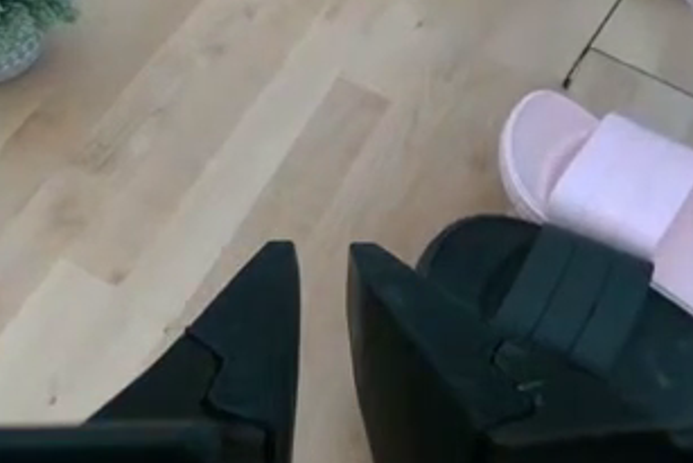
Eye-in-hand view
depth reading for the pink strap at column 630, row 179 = 47.3 cm.
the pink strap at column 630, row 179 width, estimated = 7.0 cm.
